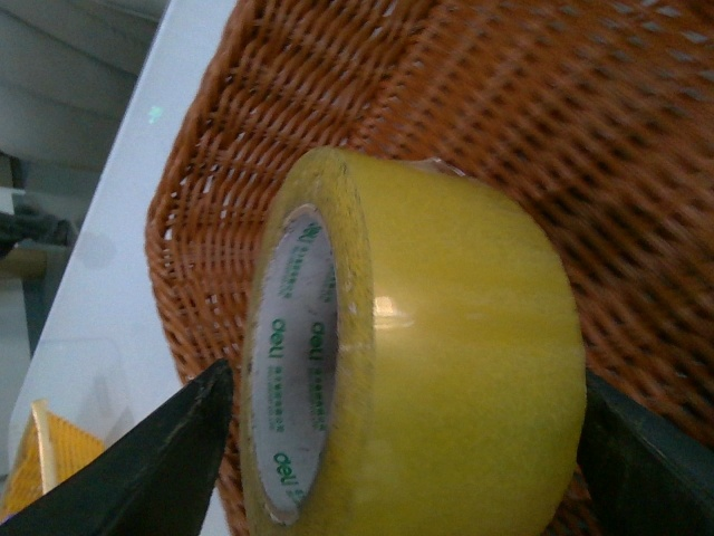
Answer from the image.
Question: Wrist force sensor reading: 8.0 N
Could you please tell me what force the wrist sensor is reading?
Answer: 8.0 N

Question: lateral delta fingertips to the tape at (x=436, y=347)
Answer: Right by 0.5 centimeters.

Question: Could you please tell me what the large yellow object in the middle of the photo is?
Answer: It is a roll of yellow tape.

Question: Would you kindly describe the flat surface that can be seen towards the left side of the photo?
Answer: It is a smooth, pale whitish surface.

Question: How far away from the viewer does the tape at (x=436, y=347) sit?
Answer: 7.2 centimeters.

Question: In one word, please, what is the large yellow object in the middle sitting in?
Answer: Basket

